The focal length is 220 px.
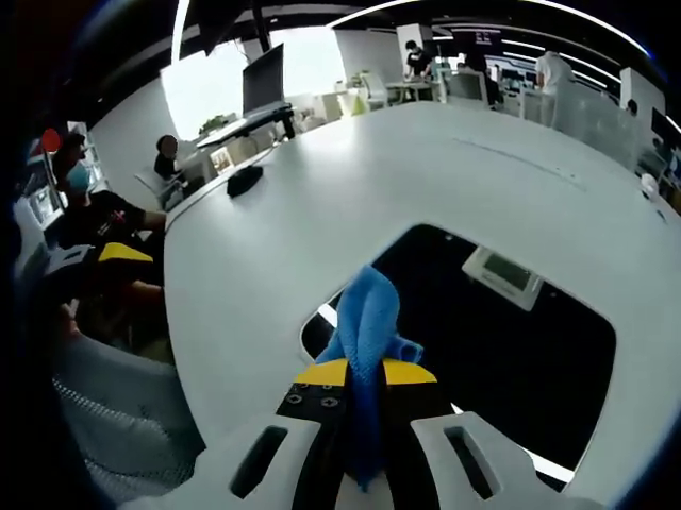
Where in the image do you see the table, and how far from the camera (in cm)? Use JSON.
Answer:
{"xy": [351, 181], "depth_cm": 30.6}

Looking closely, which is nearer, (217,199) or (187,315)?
(187,315)

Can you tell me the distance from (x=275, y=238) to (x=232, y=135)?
504 millimetres

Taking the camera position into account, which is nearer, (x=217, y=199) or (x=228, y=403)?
(x=228, y=403)

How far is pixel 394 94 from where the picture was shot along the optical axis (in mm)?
2901

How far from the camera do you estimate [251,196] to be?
0.348 metres

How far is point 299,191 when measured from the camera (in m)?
0.313

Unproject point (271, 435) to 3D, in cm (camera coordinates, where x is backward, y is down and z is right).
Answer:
(-5.1, 5.5, -2.6)

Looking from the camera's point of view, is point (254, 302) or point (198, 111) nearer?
point (254, 302)

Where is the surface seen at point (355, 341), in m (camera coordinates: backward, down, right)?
(-0.109, 0.041, 0.001)

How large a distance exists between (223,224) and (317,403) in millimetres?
313

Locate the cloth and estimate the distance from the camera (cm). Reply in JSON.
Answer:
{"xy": [365, 319], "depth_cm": 11.3}

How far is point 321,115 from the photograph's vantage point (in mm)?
3918

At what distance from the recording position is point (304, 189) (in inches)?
12.45

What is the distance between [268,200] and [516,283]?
331mm

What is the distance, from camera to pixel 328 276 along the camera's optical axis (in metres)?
0.189

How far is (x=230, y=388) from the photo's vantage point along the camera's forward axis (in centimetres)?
12.9

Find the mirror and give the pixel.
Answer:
(500, 351)

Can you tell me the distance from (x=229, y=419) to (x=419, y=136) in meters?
0.545

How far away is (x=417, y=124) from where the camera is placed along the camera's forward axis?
50.2 centimetres
